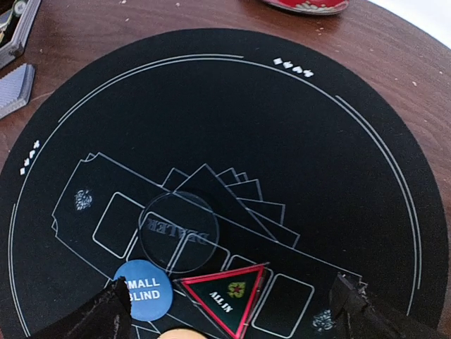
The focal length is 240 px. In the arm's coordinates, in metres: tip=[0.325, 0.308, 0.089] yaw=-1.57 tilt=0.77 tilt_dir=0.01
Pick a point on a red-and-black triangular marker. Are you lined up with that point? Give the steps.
Red-and-black triangular marker: pixel (227, 294)
Spot straight below the gripper: (233, 278)
Offset right in the image ≈ -0.005 m
Offset up in the image ≈ -0.011 m
Image right, in the arm's axes = (cos(yaw), sin(yaw)) = (cos(-1.57), sin(-1.57)) = (0.001, -1.000)
Image up, in the arm's axes = (-sin(yaw), cos(yaw)) = (1.000, 0.001)
Move = offset right · image right + offset up · image up = -0.005 · (0.001, -1.000) + (-0.011) · (1.000, 0.001) = (-0.011, 0.005) m
Goal = tip + move = (0.325, 0.308) + (-0.011, 0.005) = (0.314, 0.313) m
Distance to move = √((-0.011)² + 0.005²) = 0.012 m
Lined up (within 0.02 m)? 0.012 < 0.02, so yes
